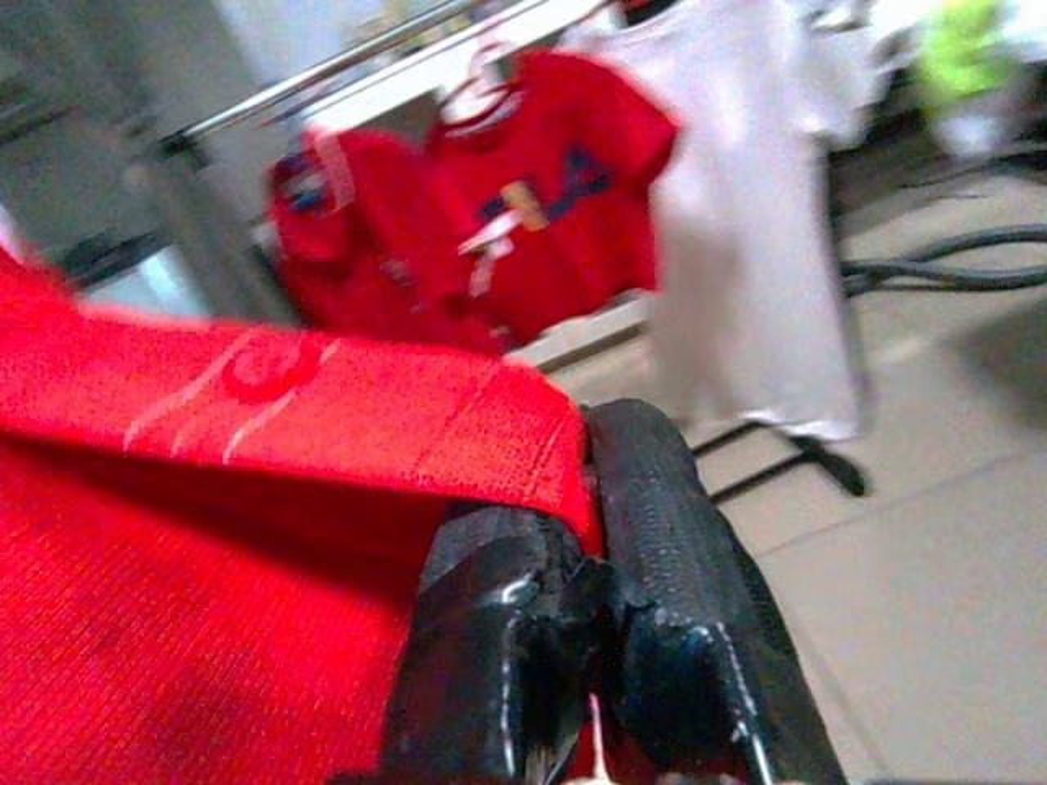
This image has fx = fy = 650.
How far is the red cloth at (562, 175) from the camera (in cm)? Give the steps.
Real size ≈ 32.5 cm
Edges: (518, 73), (614, 293)
Size in the image = √((614 − 518)² + (293 − 73)²) = 240 px
Depth = focal length × real size ÷ size in the image = 650 × 32.5 ÷ 240 = 88.0 cm
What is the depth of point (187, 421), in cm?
8.3
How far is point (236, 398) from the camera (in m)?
0.09
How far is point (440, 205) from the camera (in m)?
0.81
